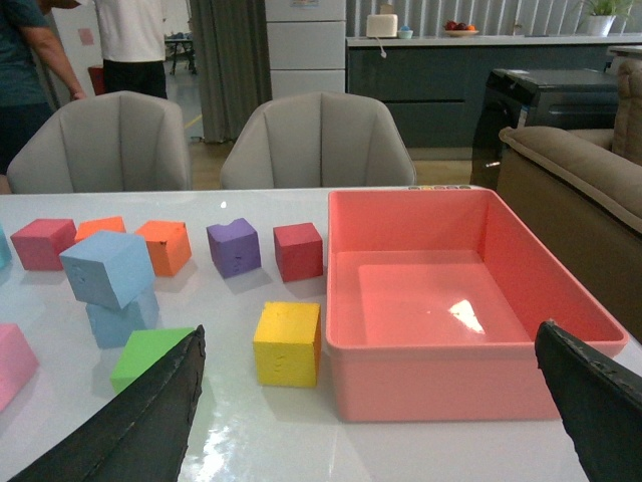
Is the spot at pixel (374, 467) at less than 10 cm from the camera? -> nope
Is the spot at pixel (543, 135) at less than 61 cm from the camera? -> nope
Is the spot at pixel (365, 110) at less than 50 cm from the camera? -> nope
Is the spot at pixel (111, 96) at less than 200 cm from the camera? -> yep
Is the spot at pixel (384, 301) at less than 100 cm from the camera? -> yep
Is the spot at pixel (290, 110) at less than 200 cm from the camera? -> yep
